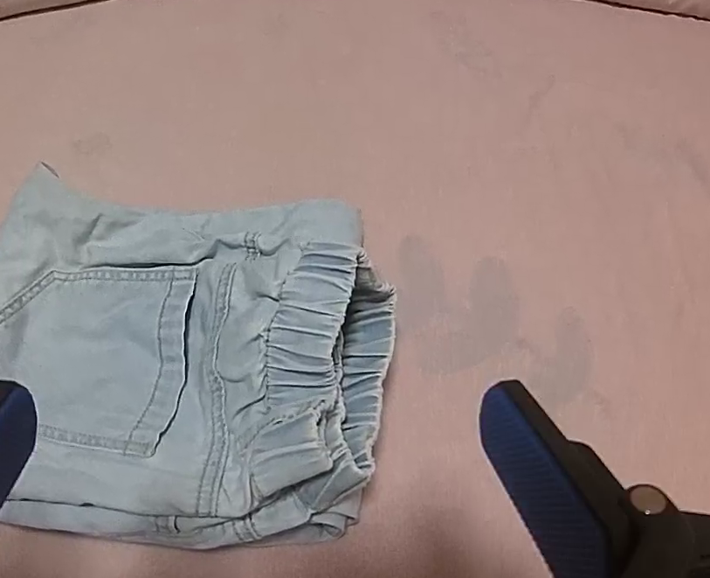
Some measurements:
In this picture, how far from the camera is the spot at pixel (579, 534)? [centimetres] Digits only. 7.7
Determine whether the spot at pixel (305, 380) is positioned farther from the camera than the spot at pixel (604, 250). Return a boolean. False
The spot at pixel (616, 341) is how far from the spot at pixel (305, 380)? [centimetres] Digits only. 18.7
